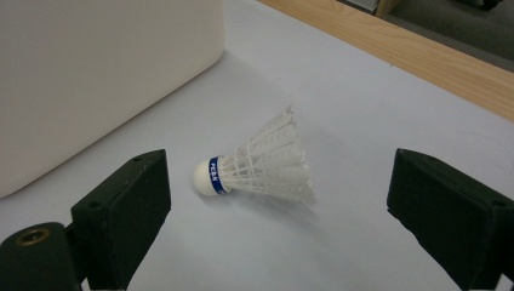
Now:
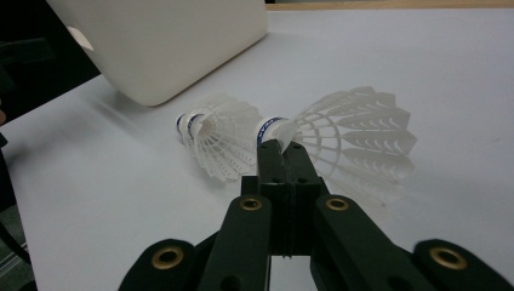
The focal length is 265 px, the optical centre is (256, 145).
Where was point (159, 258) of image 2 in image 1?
on the gripper
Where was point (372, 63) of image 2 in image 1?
[373, 220]
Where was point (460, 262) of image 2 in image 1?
on the gripper
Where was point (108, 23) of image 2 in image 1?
out of view
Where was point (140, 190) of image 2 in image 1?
out of view
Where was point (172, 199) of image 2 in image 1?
out of view
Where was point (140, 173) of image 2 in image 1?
out of view
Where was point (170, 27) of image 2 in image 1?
out of view
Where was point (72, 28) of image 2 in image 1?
out of view
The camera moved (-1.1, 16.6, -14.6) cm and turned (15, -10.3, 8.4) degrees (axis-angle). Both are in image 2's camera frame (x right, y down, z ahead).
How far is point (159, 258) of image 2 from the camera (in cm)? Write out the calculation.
Match in image 1: it moves with the camera, so can't triangulate
Estimated depth: about 5.5 cm
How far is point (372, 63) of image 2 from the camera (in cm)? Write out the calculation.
Match in image 1: (373, 220)
Lens distortion: small
With the camera's turn undone = (373, 220) rotated by (-15, 10.3, -8.4) degrees = (473, 290)
Disparity in y = 290 - 63 = 227 px
Pixels from centre = 290 - 145 = 145 px
Depth = (focal length * move down - pixels from centre * move ahead) / disparity = (265 * 16.6 - 145 * (-14.6)) / 227 = (4399 - (-2117)) / 227 = 6516 / 227 = 28.7 cm
